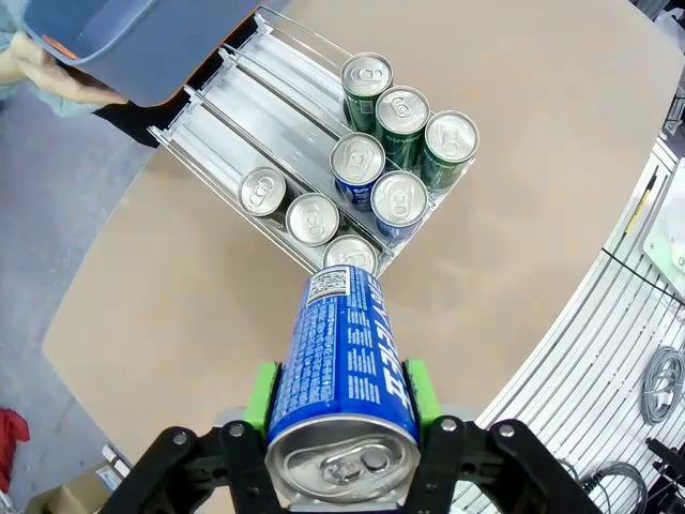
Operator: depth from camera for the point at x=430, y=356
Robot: 18.4in
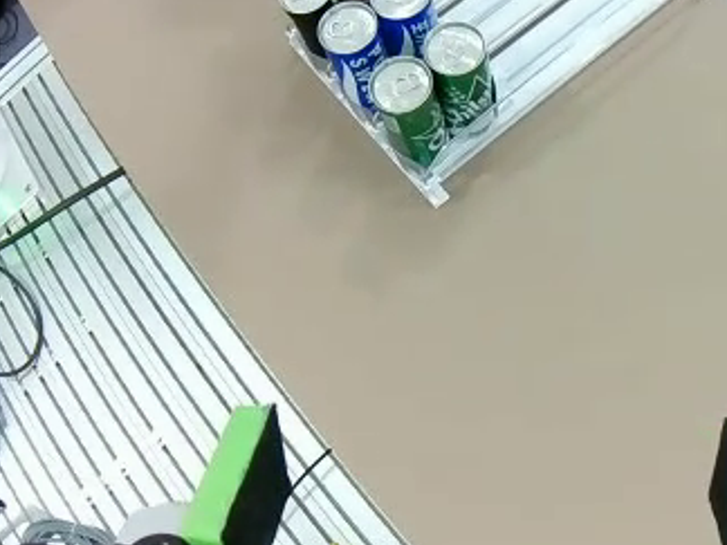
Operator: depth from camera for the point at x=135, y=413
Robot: 35.8in
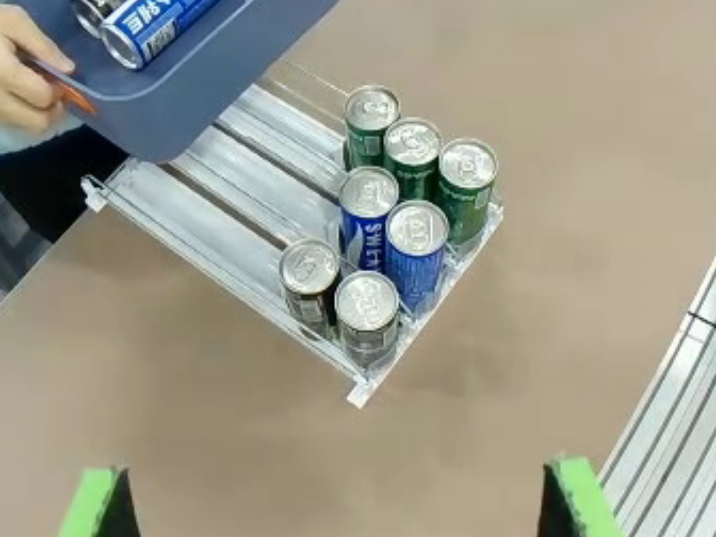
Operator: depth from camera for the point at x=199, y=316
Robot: 29.6in
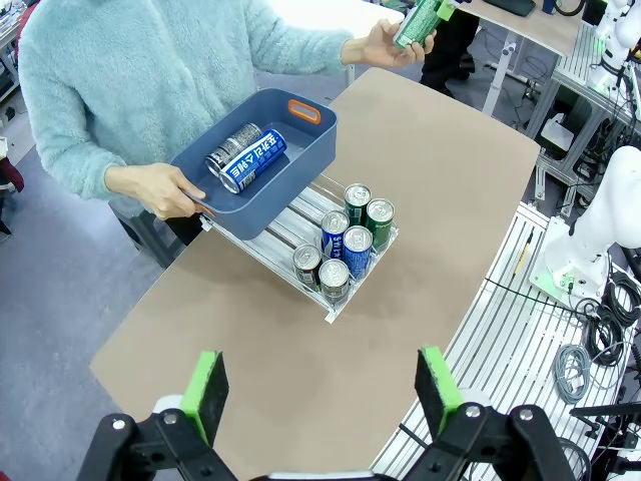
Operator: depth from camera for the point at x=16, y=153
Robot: 93.1in
